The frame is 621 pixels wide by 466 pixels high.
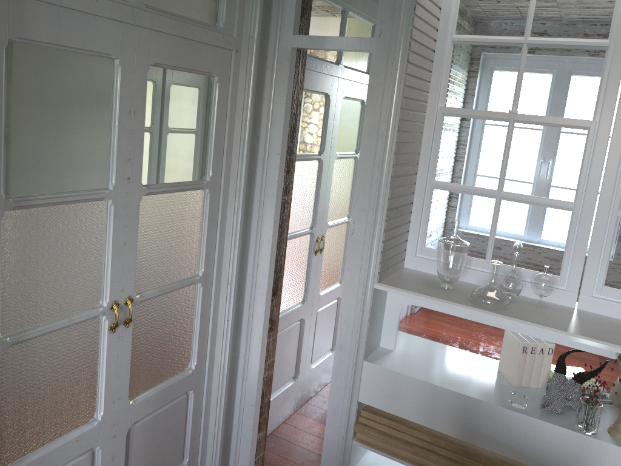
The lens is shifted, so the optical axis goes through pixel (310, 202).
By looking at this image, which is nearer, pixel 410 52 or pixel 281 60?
pixel 410 52

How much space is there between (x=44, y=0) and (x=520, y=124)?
1.79 m

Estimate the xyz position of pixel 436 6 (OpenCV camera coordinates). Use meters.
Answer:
(0.54, -0.84, 2.28)

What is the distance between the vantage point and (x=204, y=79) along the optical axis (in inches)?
83.8

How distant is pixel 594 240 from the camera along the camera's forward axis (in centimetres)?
212

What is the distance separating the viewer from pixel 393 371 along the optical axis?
223cm

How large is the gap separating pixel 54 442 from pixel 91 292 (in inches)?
20.0

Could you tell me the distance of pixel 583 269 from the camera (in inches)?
85.5

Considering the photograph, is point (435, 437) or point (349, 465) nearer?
point (435, 437)

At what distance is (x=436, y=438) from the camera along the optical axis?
218 centimetres

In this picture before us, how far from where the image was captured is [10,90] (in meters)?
1.45

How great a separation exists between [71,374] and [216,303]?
2.42ft

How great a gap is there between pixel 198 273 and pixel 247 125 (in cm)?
67

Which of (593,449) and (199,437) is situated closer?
(593,449)

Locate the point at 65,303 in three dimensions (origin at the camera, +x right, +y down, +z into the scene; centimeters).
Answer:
(-79, 32, 173)

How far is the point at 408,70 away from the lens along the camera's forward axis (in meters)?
2.09

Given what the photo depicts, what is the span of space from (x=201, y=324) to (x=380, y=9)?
1.52 meters

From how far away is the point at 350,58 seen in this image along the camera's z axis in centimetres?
325

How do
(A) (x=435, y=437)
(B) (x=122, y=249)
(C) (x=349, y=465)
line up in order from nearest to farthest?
(B) (x=122, y=249), (A) (x=435, y=437), (C) (x=349, y=465)

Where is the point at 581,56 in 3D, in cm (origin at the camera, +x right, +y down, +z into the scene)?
(106, -57, 210)

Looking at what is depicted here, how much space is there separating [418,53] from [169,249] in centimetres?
127

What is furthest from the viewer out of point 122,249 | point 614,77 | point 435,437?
point 435,437

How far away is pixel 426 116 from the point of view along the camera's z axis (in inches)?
94.2
